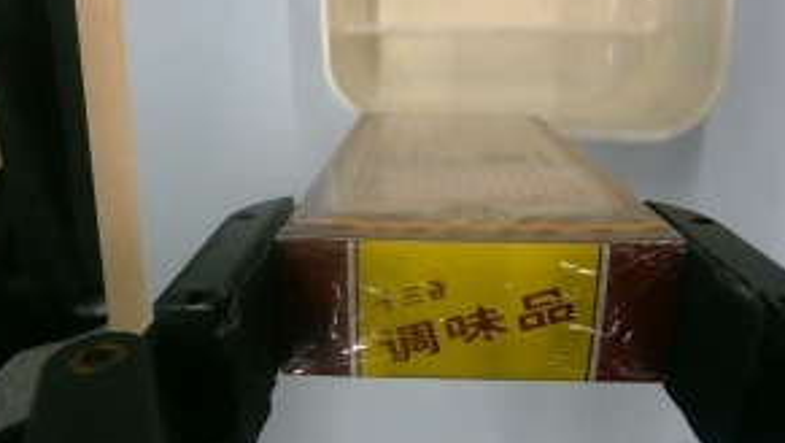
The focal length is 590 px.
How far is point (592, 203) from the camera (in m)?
0.10
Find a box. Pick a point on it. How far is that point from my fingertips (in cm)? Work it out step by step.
Where the fingertips would meet: pixel (452, 249), depth ≈ 11.2 cm
Box: pixel (481, 263), depth ≈ 8.0 cm
Ahead = object depth − fingertip depth = 8.0 − 11.2 = -3.2 cm
Right of the fingertips ≈ 0.1 cm
Down from the fingertips ≈ 0.0 cm
Distance = √(ahead² + right² + down²) = √((-3.2)² + 0.1² + 0.0²) = 3.2 cm
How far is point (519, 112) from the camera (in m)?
0.29
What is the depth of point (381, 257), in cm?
8.0
